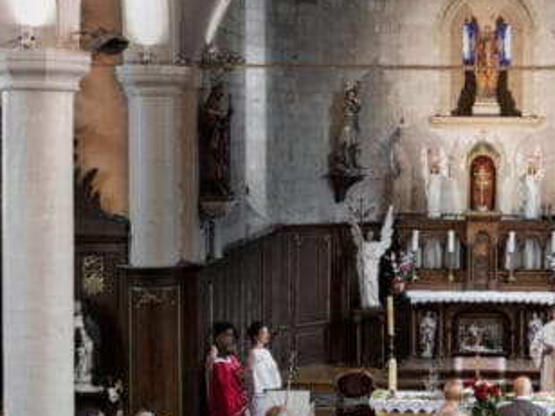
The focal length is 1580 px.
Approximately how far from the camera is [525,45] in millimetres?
24970

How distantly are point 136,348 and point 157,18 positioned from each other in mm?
3572

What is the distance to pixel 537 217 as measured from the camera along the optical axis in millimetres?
24131

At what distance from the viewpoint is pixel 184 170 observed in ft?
60.0

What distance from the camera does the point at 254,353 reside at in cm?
1578

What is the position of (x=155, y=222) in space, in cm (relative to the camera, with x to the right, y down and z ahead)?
(-130, 15, 1747)

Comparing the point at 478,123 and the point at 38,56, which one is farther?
the point at 478,123

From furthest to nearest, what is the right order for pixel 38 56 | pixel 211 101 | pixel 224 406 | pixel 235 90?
pixel 235 90
pixel 211 101
pixel 224 406
pixel 38 56

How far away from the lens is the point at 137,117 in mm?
17550

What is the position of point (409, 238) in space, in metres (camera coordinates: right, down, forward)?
(2.02, 0.47, 24.26)

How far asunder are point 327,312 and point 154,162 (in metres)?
7.34

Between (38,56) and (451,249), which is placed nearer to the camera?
(38,56)

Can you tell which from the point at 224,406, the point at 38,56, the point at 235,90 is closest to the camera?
the point at 38,56

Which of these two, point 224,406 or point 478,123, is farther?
point 478,123

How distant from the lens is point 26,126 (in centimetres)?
1159

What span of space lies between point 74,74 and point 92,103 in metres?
6.22

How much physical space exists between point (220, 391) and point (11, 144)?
4734mm

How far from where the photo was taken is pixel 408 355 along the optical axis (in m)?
23.8

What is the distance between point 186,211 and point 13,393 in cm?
659

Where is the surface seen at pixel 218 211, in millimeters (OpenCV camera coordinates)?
(-667, 41, 18606)

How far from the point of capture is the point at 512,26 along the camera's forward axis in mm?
24996

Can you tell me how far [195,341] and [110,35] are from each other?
643 cm

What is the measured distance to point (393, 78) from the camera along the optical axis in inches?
993
